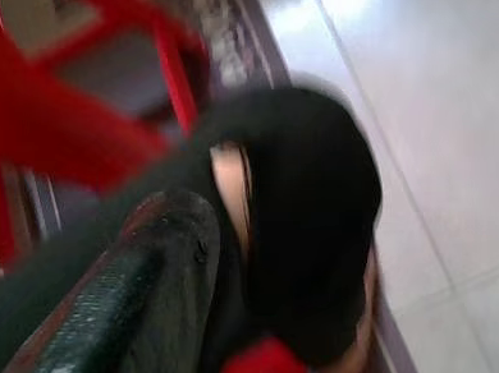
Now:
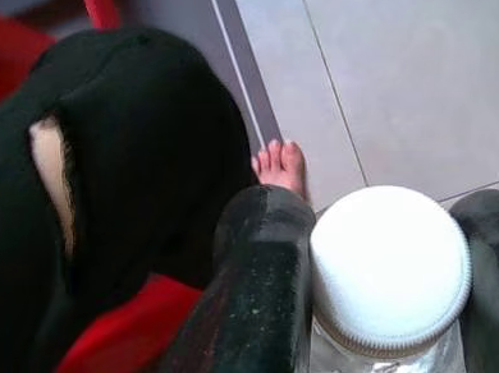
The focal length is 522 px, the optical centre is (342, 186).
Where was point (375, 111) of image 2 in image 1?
[439, 185]
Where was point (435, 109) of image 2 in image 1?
[497, 176]
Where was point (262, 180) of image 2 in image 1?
hidden
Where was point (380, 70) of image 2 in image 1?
[440, 147]
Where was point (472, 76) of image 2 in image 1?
out of view
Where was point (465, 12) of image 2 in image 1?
out of view
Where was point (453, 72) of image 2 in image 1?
out of view
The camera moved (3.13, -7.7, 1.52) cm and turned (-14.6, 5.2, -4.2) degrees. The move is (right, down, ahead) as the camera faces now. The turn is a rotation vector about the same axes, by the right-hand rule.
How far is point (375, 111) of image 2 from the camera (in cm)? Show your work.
Match in image 1: (439, 185)
Lens distortion: small
Corrected for the turn = (439, 185) rotated by (14.6, -5.2, 4.2) degrees = (398, 56)
Disparity in y = 56 - 111 = -55 px
Pixels from centre = 56 - 186 = -130 px
Depth = (focal length × move down - pixels from centre × move ahead) / disparity = (522 × (-7.7) - (-130) × 1.52) / (-55) = (-4019.4 - (-197.6)) / (-55) = -3821.8 / (-55) = 69.5 cm
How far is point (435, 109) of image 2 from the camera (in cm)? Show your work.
Match in image 1: (497, 176)
Lens distortion: small
Corrected for the turn = (497, 176) rotated by (14.6, -5.2, 4.2) degrees = (456, 51)
Disparity in y = 51 - 109 = -58 px
Pixels from centre = 51 - 186 = -135 px
Depth = (focal length × move down - pixels from centre × move ahead) / disparity = (522 × (-7.7) - (-135) × 1.52) / (-58) = (-4019.4 - (-205.2)) / (-58) = -3814.2 / (-58) = 65.8 cm
